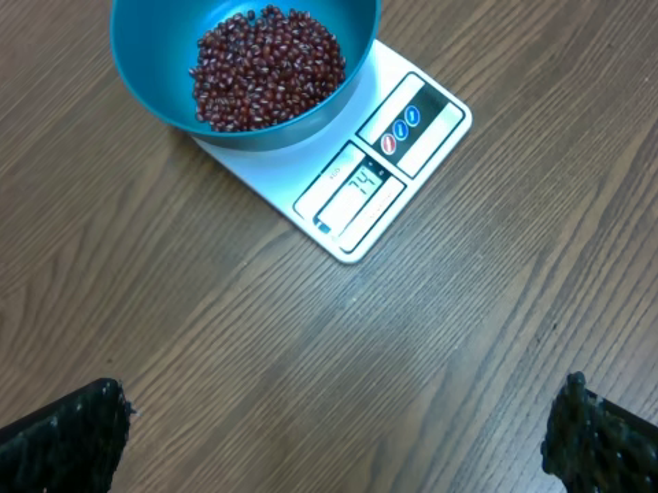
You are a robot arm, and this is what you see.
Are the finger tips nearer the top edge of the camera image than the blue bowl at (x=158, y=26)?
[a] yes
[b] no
[b]
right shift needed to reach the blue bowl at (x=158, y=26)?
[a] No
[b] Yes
[a]
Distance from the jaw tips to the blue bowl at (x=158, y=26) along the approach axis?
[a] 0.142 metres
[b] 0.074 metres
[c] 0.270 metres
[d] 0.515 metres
[c]
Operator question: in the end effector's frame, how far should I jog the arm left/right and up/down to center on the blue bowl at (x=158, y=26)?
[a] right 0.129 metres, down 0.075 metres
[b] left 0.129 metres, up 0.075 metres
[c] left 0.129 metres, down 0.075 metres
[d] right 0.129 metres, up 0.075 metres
[b]
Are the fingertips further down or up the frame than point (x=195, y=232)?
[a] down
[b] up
[a]
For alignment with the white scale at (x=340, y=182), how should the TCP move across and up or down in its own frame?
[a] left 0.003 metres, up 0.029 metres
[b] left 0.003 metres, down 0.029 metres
[b]
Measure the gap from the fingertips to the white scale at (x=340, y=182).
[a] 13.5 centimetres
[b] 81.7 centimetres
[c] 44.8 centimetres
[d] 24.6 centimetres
[d]
